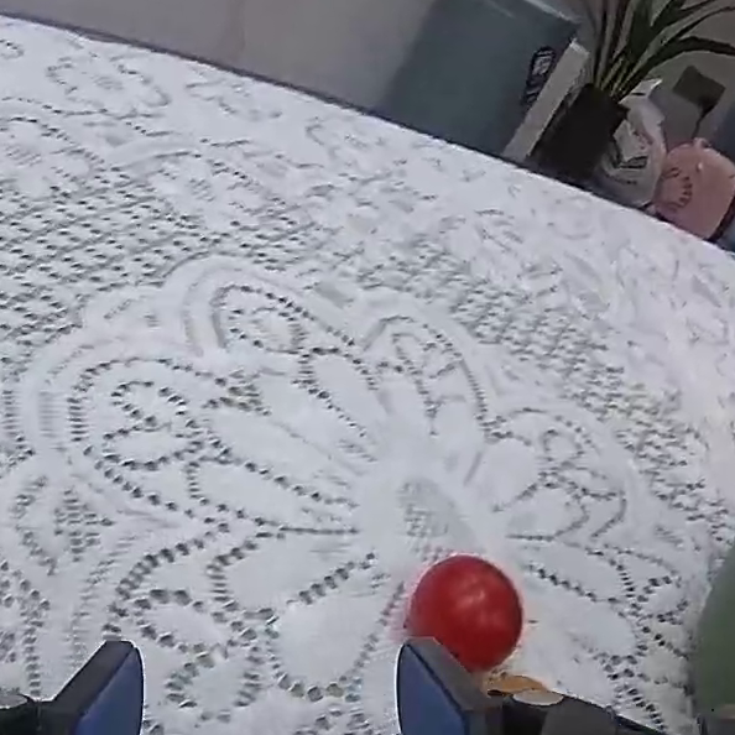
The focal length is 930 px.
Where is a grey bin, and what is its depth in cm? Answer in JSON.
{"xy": [495, 36], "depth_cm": 148.6}
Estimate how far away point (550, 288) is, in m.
0.451
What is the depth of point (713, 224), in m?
2.107
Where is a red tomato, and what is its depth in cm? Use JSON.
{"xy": [467, 606], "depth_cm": 22.8}
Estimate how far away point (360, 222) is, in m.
0.411
